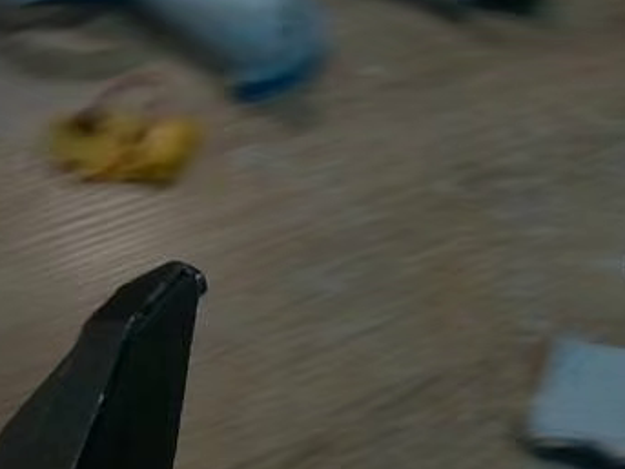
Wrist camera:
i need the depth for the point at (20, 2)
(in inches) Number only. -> 10.6
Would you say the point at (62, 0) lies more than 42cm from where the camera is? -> no
